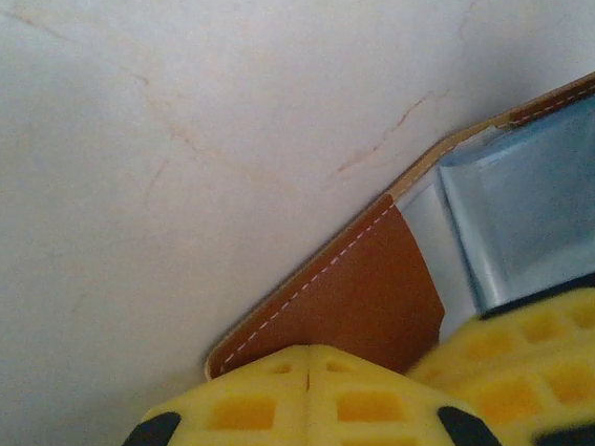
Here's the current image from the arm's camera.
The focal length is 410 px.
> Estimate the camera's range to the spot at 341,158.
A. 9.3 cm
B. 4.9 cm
A
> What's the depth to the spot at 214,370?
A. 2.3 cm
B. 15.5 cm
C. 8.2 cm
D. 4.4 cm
C
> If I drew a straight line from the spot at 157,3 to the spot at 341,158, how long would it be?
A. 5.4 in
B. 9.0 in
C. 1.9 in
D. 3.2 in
C
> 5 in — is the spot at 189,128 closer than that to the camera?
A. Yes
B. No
A
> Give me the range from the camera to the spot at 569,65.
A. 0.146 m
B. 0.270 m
A
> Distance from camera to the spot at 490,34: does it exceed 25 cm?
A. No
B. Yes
A
